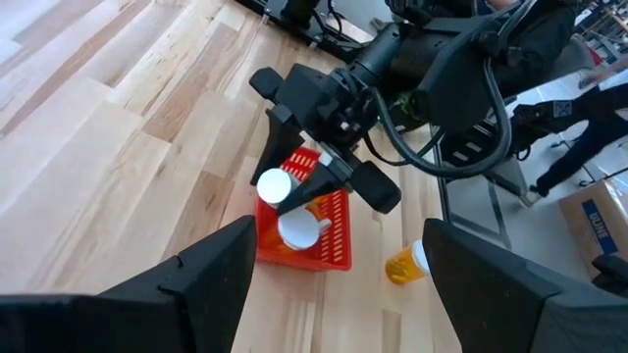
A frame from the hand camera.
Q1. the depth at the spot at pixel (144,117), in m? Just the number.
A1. 0.389

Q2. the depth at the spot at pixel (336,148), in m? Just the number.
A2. 0.297

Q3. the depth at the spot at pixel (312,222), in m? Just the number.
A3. 0.338

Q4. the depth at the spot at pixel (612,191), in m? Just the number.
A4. 2.614

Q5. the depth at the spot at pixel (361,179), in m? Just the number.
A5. 0.266

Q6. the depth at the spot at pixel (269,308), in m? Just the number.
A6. 0.341

